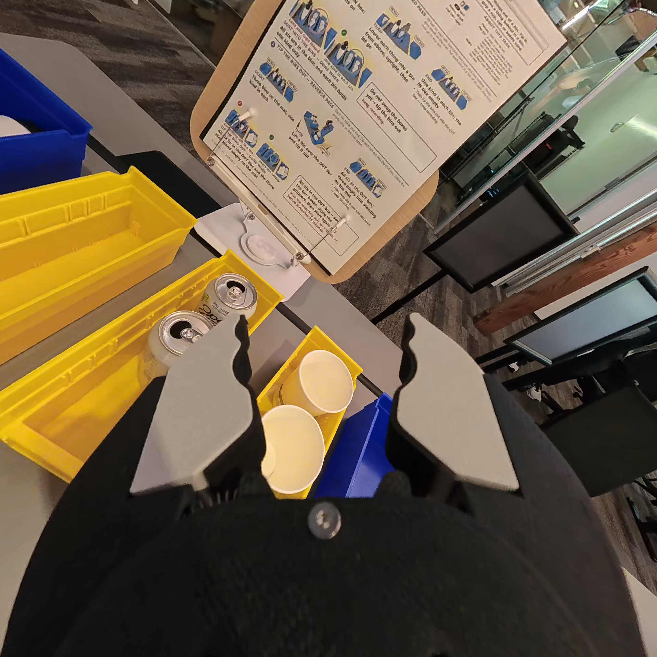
- How far is the matte grey bench at (341, 312) away from the surface at (118, 350)? Roughly is fine.
- 43 centimetres
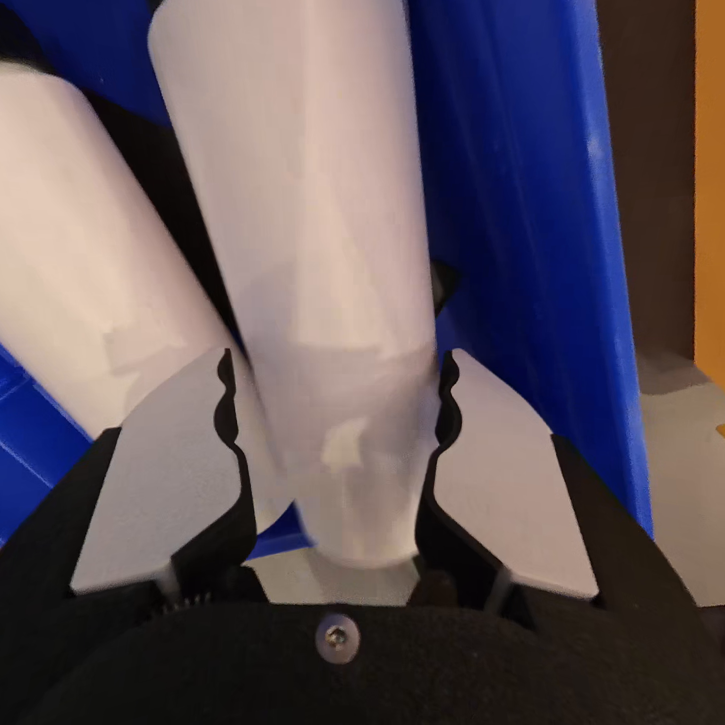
- How far is the white bottle at (306, 237) away from the blue bin at (517, 164)? Roughly is fine.
- 5 centimetres
